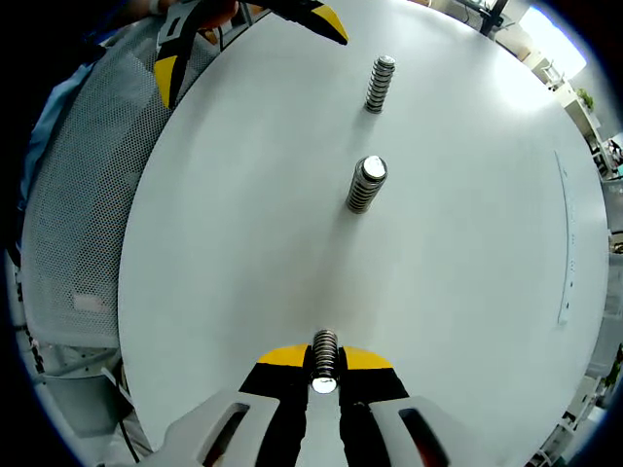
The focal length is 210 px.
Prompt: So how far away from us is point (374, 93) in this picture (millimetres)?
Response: The camera is 128 millimetres from point (374, 93).

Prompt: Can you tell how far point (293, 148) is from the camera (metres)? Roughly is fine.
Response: It's about 0.15 metres away.

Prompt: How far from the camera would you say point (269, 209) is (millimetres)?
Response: Its depth is about 148 millimetres.

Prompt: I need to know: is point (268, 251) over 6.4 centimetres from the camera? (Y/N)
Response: Y

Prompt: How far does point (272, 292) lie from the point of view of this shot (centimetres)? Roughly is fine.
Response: It's 14 centimetres away.

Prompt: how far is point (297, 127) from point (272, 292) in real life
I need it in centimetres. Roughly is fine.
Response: They're about 13 centimetres apart.

